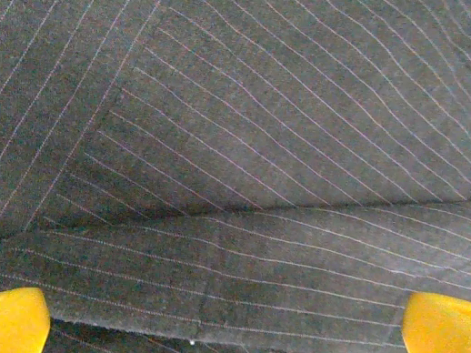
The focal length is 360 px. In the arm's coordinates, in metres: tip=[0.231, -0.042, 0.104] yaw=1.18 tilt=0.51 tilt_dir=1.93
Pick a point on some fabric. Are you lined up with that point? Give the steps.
Fabric: at (226, 156)
Where the gripper would land: (160, 232)
Gap right in the image ≈ 0.038 m
Gap up in the image ≈ 0.035 m
Image right, in the arm's axes = (cos(yaw), sin(yaw)) = (cos(1.18), sin(1.18)) = (0.381, 0.925)
Image up, in the arm's axes = (-sin(yaw), cos(yaw)) = (-0.925, 0.381)
Move = gap right · image right + gap up · image up = 0.038 · (0.381, 0.925) + 0.035 · (-0.925, 0.381) = (-0.018, 0.048) m
Goal = tip + move = (0.231, -0.042) + (-0.018, 0.048) = (0.213, 0.006) m
Length of the move = √((-0.018)² + 0.048²) = 0.051 m
Lined up (within 0.02 m)? 0.051 ≥ 0.02, so no
